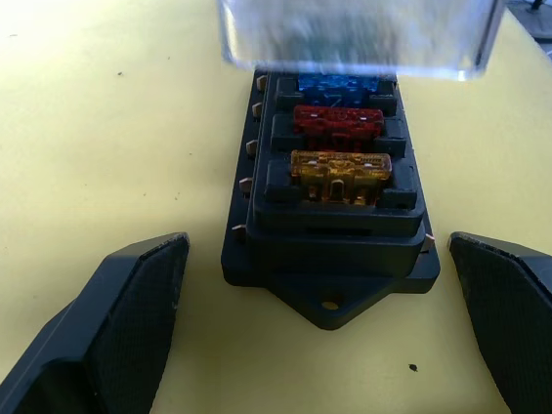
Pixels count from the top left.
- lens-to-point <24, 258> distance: 0.10 m.
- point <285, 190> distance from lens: 0.08 m.
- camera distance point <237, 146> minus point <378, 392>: 0.05 m.
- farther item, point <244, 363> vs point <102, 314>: Point <244, 363>.
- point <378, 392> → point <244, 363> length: 0.03 m.
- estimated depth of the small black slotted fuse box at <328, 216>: 0.08 m.
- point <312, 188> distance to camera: 0.08 m.
